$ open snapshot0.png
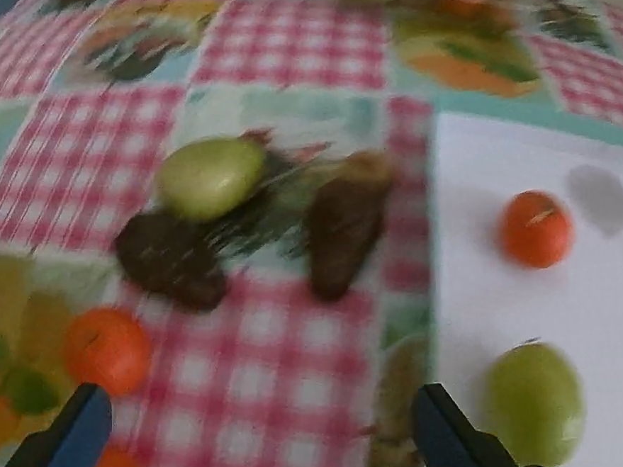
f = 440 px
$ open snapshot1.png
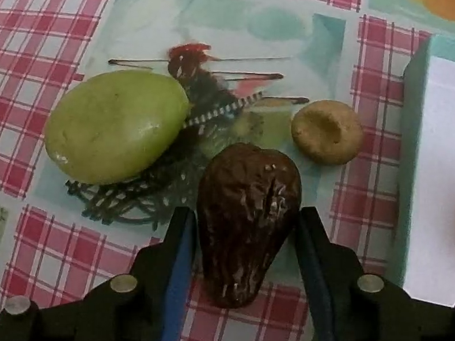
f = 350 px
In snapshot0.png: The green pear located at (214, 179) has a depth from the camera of 19.1 centimetres.
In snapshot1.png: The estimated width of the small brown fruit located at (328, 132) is 2.4 centimetres.
